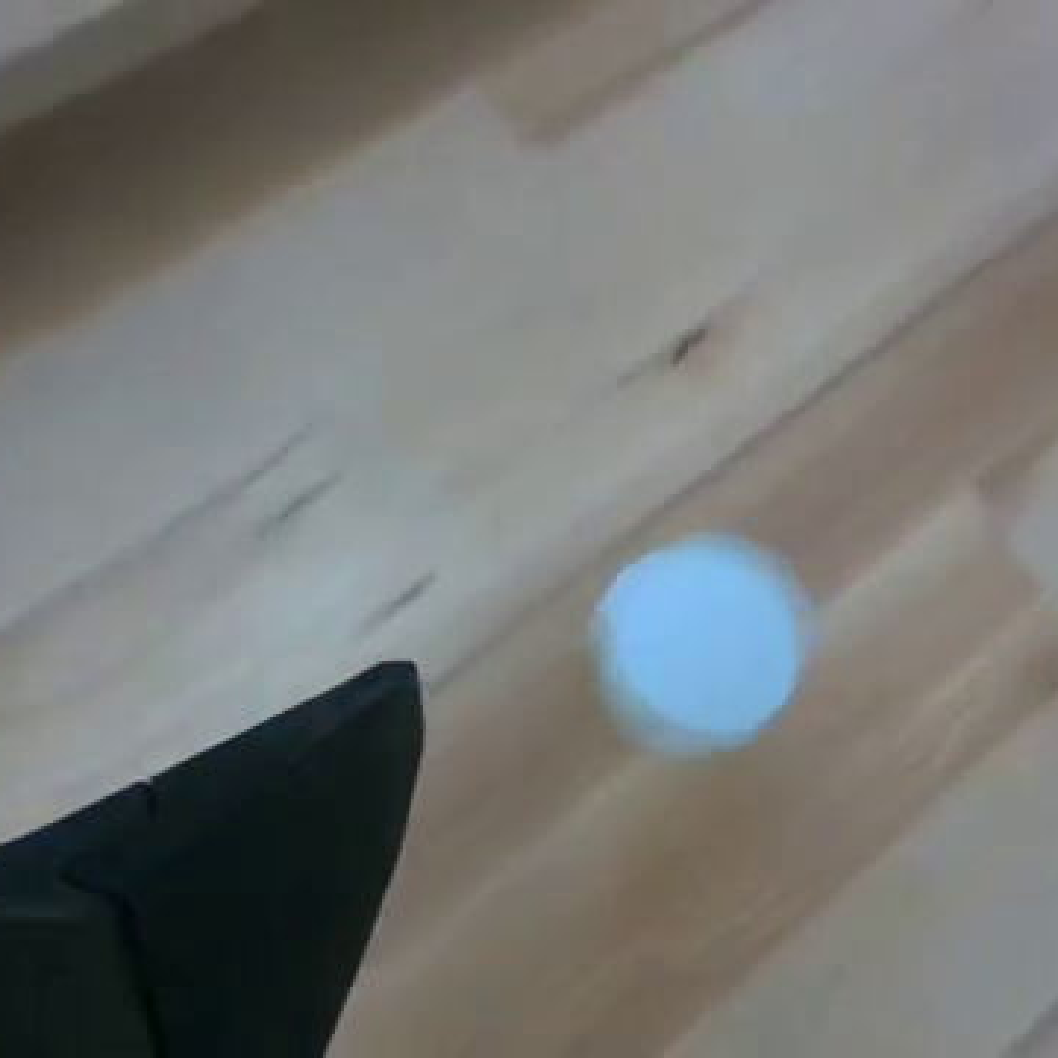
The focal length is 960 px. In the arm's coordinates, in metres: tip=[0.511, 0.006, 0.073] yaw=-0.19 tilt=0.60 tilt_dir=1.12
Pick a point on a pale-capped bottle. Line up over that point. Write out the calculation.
Pale-capped bottle: at (700, 645)
Going straight down, the gripper lands at: (734, 708)
Offset right in the picture ≈ -0.005 m
Offset up in the picture ≈ 0.008 m
Picture right, in the arm's axes = (cos(yaw), sin(yaw)) = (cos(-0.19), sin(-0.19)) = (0.982, -0.189)
Picture up, in the arm's axes = (-sin(yaw), cos(yaw)) = (0.189, 0.982)
Move = offset right * picture right + offset up * picture up = -0.005 * (0.982, -0.189) + 0.008 * (0.189, 0.982) = (-0.003, 0.009) m
New position = tip + move = (0.511, 0.006) + (-0.003, 0.009) = (0.508, 0.015) m
Length of the move = sqrt((-0.003)^2 + 0.009^2) = 0.009 m
Lined up already (within 0.02 m)? 0.009 < 0.02, so yes
